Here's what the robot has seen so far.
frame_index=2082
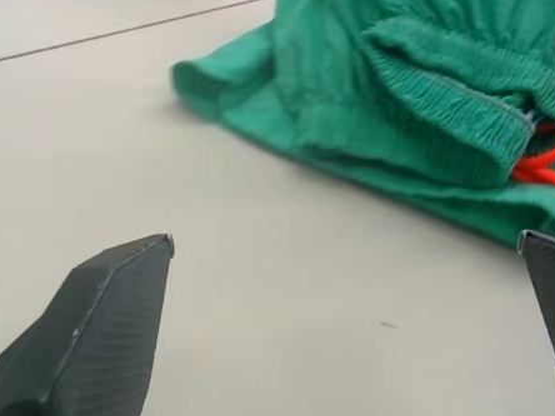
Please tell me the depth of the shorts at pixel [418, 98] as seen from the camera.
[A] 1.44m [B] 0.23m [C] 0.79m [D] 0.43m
[B] 0.23m
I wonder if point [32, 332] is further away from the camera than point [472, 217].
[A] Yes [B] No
[B] No
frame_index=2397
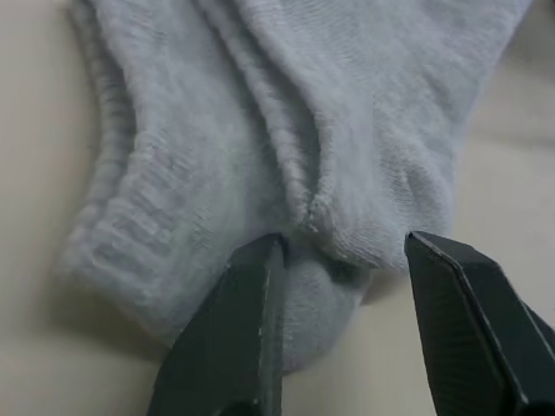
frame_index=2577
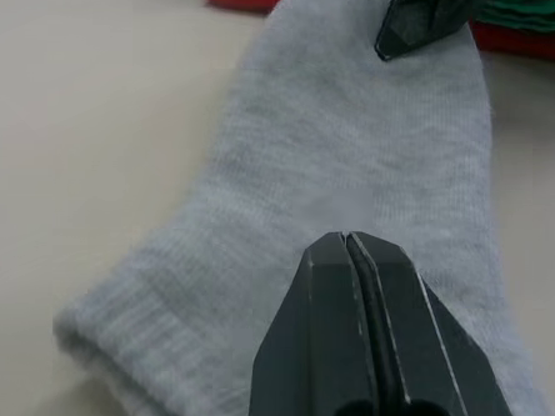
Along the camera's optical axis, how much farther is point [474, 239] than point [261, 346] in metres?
0.05m
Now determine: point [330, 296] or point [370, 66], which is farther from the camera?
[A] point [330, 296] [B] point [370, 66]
[B] point [370, 66]
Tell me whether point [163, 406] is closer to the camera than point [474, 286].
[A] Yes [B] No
[A] Yes
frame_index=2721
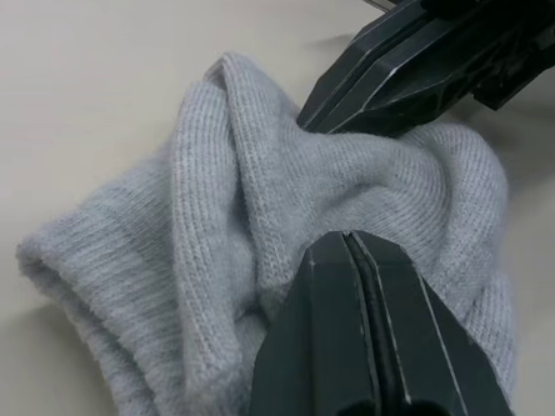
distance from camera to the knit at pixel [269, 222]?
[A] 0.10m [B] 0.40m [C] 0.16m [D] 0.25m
[A] 0.10m
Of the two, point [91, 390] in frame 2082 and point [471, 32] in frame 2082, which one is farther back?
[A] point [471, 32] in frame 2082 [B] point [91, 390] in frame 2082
[A] point [471, 32] in frame 2082
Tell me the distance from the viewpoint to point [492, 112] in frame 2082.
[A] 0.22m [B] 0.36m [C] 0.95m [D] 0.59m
[A] 0.22m
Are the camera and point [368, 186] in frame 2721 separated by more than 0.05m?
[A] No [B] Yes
[B] Yes
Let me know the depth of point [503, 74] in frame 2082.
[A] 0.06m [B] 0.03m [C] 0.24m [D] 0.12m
[C] 0.24m
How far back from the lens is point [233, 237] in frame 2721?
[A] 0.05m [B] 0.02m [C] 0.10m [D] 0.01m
[C] 0.10m
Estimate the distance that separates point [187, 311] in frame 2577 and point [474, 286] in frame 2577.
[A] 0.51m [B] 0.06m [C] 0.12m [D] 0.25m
[B] 0.06m
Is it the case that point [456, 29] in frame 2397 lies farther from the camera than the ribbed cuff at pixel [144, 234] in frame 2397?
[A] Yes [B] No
[A] Yes
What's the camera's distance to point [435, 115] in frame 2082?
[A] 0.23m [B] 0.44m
[A] 0.23m
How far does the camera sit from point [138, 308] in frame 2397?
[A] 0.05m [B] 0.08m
[B] 0.08m
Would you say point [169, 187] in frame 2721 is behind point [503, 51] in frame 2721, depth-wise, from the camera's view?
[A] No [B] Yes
[A] No
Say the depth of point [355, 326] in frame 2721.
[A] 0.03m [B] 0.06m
[B] 0.06m
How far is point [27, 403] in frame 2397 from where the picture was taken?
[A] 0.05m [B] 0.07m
[B] 0.07m
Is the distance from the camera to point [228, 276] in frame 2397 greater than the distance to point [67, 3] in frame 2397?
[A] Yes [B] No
[B] No
